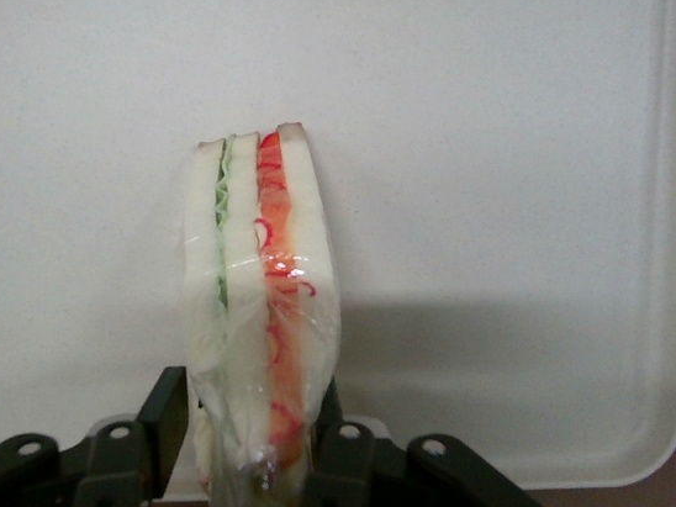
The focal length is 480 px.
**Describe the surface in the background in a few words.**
A plain, whitish tray with rounded corners

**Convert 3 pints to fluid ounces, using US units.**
48 US fluid ounces

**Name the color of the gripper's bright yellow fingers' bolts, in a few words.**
The fingers are black; the bolts are silvery.

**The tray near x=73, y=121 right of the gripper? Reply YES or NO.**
NO

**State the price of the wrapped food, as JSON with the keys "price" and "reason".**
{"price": null, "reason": "No price can be seen in the photo, so I can't tell."}

